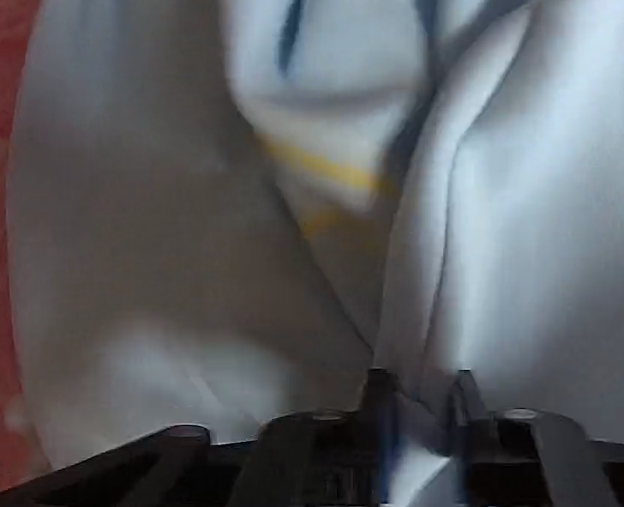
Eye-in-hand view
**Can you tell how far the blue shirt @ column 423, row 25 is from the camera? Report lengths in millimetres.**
148 mm

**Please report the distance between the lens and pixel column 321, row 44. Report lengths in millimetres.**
150 mm

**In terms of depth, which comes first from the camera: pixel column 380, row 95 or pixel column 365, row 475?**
Pixel column 365, row 475

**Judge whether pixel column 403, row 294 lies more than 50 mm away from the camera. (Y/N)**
Y

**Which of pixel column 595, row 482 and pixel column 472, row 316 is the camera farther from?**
Pixel column 472, row 316

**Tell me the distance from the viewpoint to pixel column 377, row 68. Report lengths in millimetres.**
150 mm

